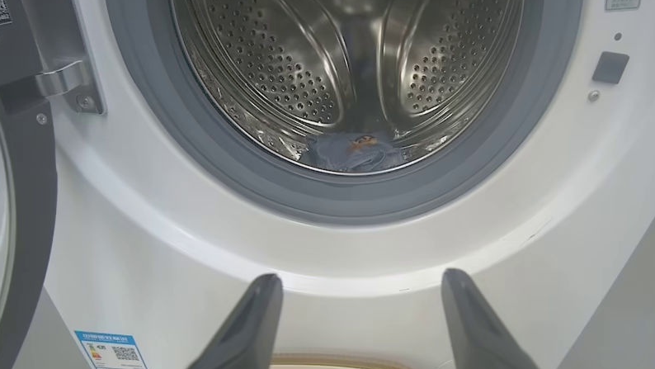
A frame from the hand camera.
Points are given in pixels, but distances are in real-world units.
Question: Please determine how far apart point x=563, y=337 and point x=109, y=164 are.
Answer: 485 mm

Question: Point x=563, y=337 closer than point x=226, y=203? Return a boolean.
Answer: false

Question: Could you estimate how much farther point x=373, y=327 is from the camera than point x=574, y=49?
Answer: 139 mm

